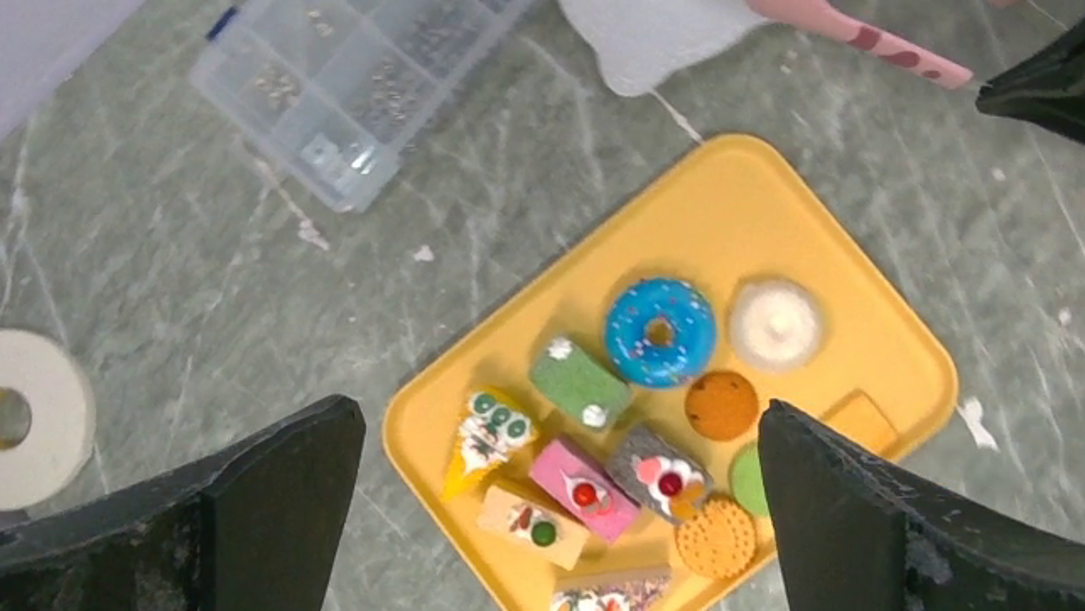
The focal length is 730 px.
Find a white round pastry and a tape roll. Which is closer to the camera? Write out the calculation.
White round pastry: at (773, 321), depth ≈ 42.5 cm
Tape roll: at (7, 405), depth ≈ 49.4 cm
Depths: 42.5 < 49.4
Closer to the camera: white round pastry
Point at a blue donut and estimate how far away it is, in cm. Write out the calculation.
Position in the image: (658, 336)
Edges: (604, 333), (716, 333)
Span in pixels = 716 - 604 = 112 px
True span ≈ 6.5 cm
Depth = focal length × true span / span in pixels = 730 × 6.5 / 112 = 42.4 cm
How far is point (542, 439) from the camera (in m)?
0.459
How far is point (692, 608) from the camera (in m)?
0.447
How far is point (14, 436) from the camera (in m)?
0.493
